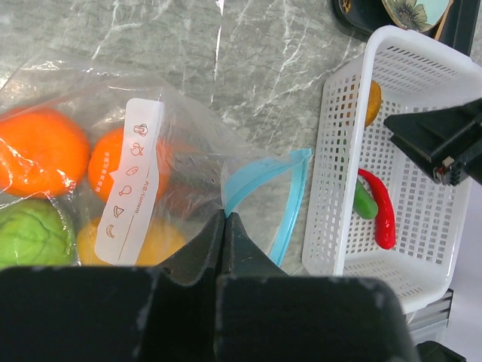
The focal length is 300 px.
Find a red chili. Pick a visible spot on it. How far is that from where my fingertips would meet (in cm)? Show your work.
Where the fingertips would meet: at (228, 218), depth ~ 14.9 cm
Red chili: at (385, 237), depth ~ 47.9 cm
Ahead = object depth - fingertip depth = 47.9 - 14.9 = 33.0 cm
Right of the fingertips ~ 24.5 cm
Down from the fingertips ~ 7.2 cm
Distance = sqrt(ahead**2 + right**2 + down**2) = sqrt(33.0**2 + 24.5**2 + 7.2**2) = 41.7 cm
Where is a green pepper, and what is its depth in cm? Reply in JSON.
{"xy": [365, 207], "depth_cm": 44.1}
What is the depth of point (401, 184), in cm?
50.3
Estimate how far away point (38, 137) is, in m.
0.22
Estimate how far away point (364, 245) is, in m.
0.50
